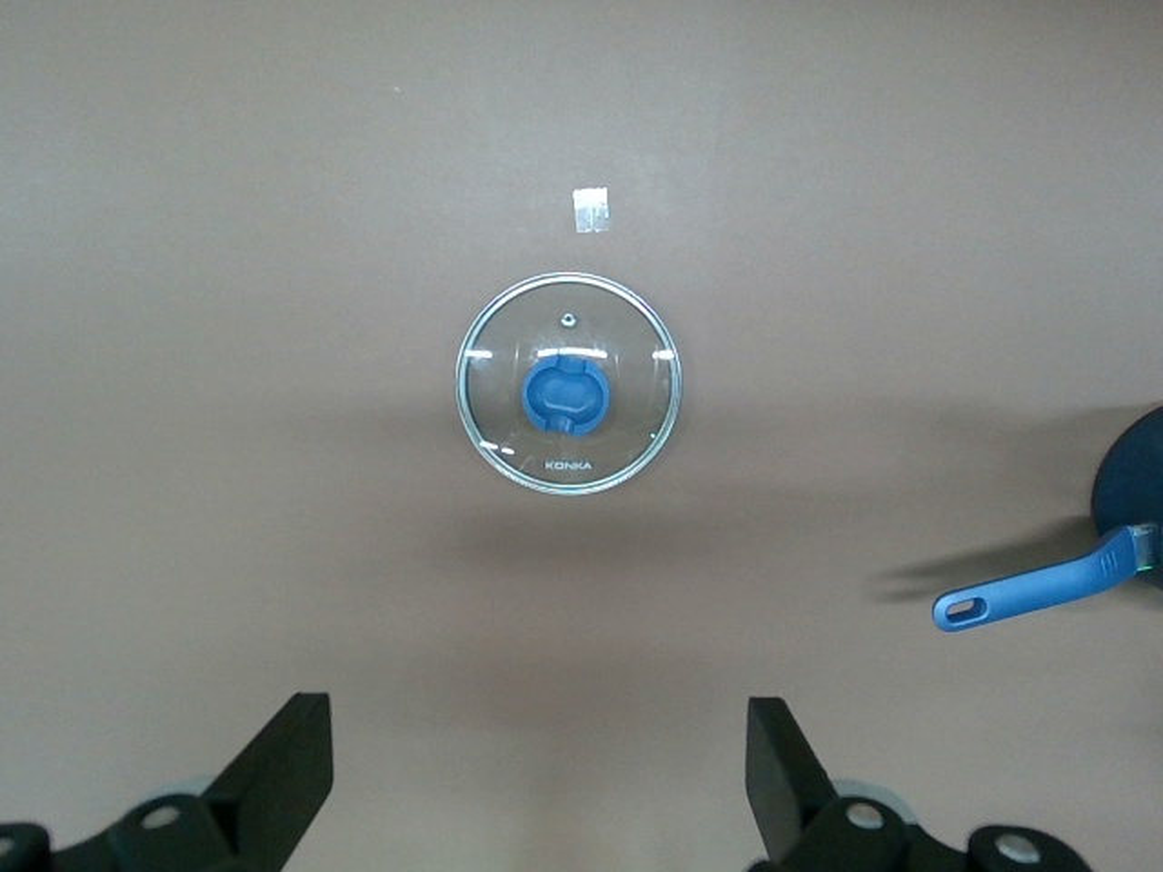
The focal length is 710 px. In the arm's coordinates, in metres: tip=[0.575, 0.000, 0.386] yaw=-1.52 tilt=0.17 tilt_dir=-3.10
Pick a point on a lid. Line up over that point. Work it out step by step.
Lid: at (567, 382)
Going straight down, the gripper lands at: (572, 411)
Gap right in the picture ≈ -0.003 m
Gap up in the picture ≈ 0.020 m
Picture right, in the arm's axes = (cos(yaw), sin(yaw)) = (cos(-1.52), sin(-1.52)) = (0.051, -0.999)
Picture up, in the arm's axes = (-sin(yaw), cos(yaw)) = (0.999, 0.051)
Move = gap right * picture right + gap up * picture up = -0.003 * (0.051, -0.999) + 0.020 * (0.999, 0.051) = (0.020, 0.004) m
Target = tip + move = (0.575, 0.000) + (0.020, 0.004) = (0.595, 0.004) m
Distance to move = sqrt(0.020^2 + 0.004^2) = 0.02040 m
Lined up already (within 0.02 m)? 0.02040 >= 0.02, so no
